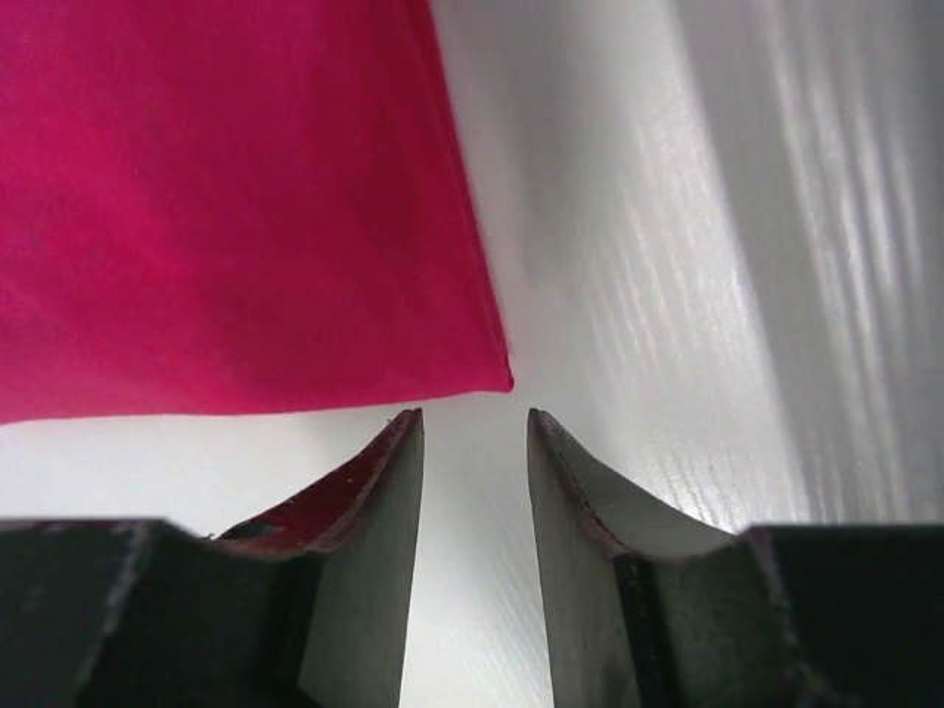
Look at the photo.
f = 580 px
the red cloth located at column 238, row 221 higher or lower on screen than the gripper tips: higher
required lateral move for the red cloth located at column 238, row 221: left
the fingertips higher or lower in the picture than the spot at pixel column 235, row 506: higher
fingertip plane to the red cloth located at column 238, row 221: 62 millimeters
